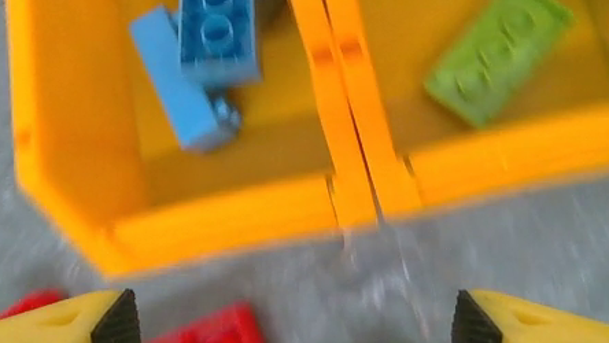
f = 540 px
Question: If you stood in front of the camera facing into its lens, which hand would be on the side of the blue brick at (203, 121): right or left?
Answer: right

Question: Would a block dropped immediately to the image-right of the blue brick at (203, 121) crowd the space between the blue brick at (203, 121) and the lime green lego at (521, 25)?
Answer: yes

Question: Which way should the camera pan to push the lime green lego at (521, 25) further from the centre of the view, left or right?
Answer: left

